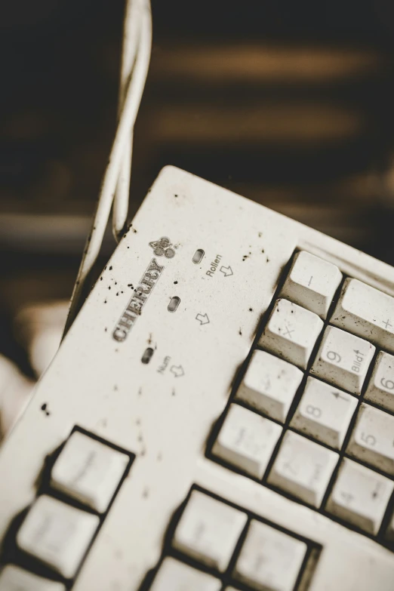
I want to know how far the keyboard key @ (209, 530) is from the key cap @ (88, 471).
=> approx 3.9 cm
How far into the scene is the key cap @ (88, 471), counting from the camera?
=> About 18.4 cm.
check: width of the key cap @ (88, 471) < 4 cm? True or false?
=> True.
